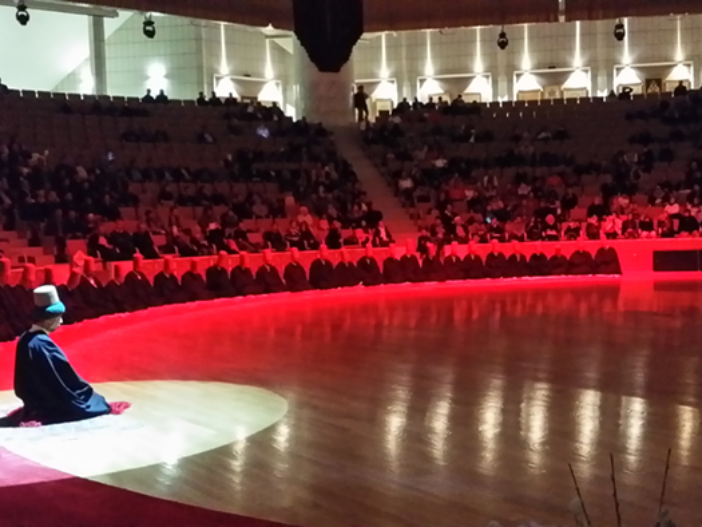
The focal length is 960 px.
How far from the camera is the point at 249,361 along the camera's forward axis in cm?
834

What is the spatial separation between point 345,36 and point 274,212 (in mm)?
3648

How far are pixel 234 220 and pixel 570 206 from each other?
7151 millimetres

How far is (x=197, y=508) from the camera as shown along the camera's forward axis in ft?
13.5

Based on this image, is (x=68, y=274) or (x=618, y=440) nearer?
(x=618, y=440)

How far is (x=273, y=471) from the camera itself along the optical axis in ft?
15.4

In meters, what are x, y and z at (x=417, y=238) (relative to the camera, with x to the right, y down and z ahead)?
(1.33, -0.49, 19.14)

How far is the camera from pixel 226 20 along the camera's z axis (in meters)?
23.1

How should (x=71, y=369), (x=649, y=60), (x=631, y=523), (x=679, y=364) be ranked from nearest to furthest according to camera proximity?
(x=631, y=523)
(x=71, y=369)
(x=679, y=364)
(x=649, y=60)

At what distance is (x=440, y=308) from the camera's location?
1287cm

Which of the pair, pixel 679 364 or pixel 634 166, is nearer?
pixel 679 364

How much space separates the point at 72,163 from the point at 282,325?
8375mm

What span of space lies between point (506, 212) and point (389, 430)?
15.0m

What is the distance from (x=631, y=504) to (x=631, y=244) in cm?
1527

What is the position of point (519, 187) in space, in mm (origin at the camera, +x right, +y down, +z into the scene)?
(3644, -1635, 20716)

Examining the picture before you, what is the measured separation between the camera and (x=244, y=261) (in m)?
15.6

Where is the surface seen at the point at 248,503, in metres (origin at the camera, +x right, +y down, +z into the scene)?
(-0.45, 1.04, 4.19)

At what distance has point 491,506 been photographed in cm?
401

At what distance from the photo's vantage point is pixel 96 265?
44.2ft

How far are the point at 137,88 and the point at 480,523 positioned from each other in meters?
27.4

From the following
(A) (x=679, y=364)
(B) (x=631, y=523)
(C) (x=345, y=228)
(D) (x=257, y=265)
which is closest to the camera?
(B) (x=631, y=523)

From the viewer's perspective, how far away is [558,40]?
32063 mm

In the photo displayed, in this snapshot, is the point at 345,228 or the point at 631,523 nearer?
the point at 631,523
